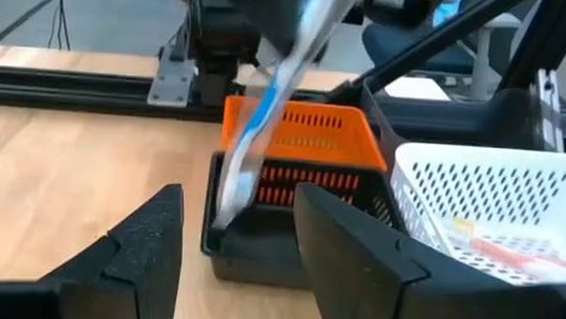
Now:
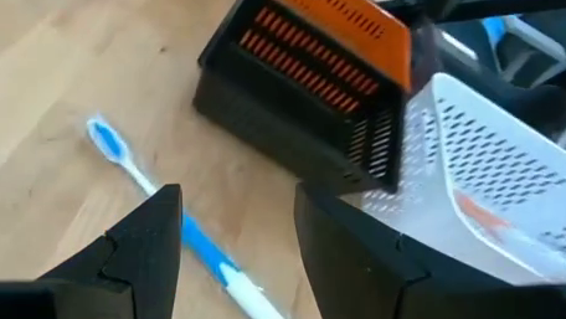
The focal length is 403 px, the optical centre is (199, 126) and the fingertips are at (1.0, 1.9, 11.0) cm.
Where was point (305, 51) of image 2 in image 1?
[286, 179]
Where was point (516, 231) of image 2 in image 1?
[545, 262]
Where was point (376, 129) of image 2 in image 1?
[379, 215]
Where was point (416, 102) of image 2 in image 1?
[395, 180]
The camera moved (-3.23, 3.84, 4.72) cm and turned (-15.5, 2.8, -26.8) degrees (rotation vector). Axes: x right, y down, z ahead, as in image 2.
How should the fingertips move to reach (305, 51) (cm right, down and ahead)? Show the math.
Same point in image 1: (286, 179)
Lens distortion: small
Corrected for the turn = (286, 179) rotated by (15.5, -2.8, 26.8) degrees = (258, 102)
Shift in y = 102 - 51 = 51 px
Pixels from centre = 102 - 126 = -24 px
Depth = (focal length * move down - pixels from centre * move ahead) / shift = (403 * 3.84 - (-24) * 4.72) / 51 = (1547.52 - (-113.28)) / 51 = 1660.8 / 51 = 32.6 cm
Right of the camera = (x - centre x) * depth / focal length = (305 - 199) * 32.6 / 403 = 8.6 cm
Down from the camera = (y - centre y) * depth / focal length = (51 - 126) * 32.6 / 403 = -6.1 cm
From the fingertips = (right, down, depth) - fingertips = (8.6, -6.1, 32.6) - (1.0, 1.9, 11.0) = (7.6, -8.0, 21.6) cm
Between the fingers? no
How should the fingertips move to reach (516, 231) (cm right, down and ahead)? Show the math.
Same point in image 1: (545, 262)
Lens distortion: small
Corrected for the turn = (545, 262) rotated by (15.5, -2.8, 26.8) degrees = (421, 267)
Shift in x = 421 - 516 = -95 px
Pixels from centre = 421 - 199 = 222 px
Depth = (focal length * move right - pixels from centre * move ahead) / shift = (403 * (-3.23) - 222 * 4.72) / (-95) = (-1301.69 - 1047.84) / (-95) = -2349.53 / (-95) = 24.7 cm
Right of the camera ≈ 19.7 cm
Down from the camera ≈ 6.5 cm
From the fingertips = (right, down, depth) - fingertips = (19.7, 6.5, 24.7) - (1.0, 1.9, 11.0) = (18.7, 4.6, 13.7) cm
Between the fingers? no
